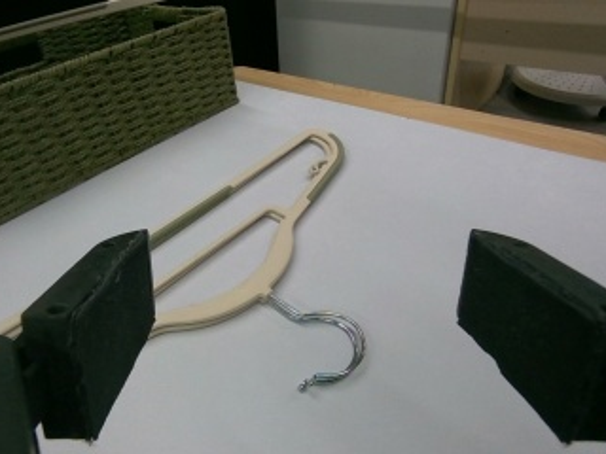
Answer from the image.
[request] I want to know how far the point at x=21, y=190 is from the basket at x=48, y=104.
[reply] 89 mm
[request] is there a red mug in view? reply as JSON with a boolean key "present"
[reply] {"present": false}
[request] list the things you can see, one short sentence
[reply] I can see cream hangers with metal hooks, a green woven basket, a white tabletop with a wooden edge, two dark gripper fingers and a round pale object in the background.
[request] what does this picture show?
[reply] Cream clothes hangers with metal hooks lie on a white surface near a green woven basket, with two dark gripper fingers open in the foreground.
[request] Which one is deeper in the image, the point at x=230, y=296 or the point at x=21, y=190?
[reply] the point at x=21, y=190
[request] What's farther from the viewpoint: the basket at x=48, y=104 or the point at x=411, y=80?
[reply] the point at x=411, y=80
[request] Looking at this photo, what's the depth of the point at x=356, y=326?
[reply] 266 mm
